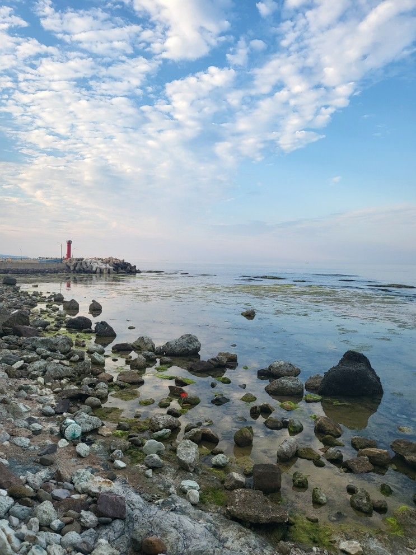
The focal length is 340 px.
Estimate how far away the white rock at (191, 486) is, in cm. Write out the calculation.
Edge pixels: (180, 486), (199, 486)
Physical size ≈ 31.9 cm
Size in pixels = 199 - 180 = 19 px
Depth = focal length · physical size / size in pixels = 340 · 31.9 / 19 = 570.8 cm
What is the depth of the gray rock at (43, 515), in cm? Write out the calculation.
Edge pixels: (33, 516), (51, 502)
Physical size ≈ 28.7 cm
Size in pixels = √((51 - 33)² + (516 - 502)²) = 23 px
Depth = focal length · physical size / size in pixels = 340 · 28.7 / 23 = 424.3 cm
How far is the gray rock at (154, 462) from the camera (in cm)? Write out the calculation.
Edge pixels: (143, 462), (163, 462)
Physical size ≈ 35.6 cm
Size in pixels = 163 - 143 = 20 px
Depth = focal length · physical size / size in pixels = 340 · 35.6 / 20 = 605.2 cm
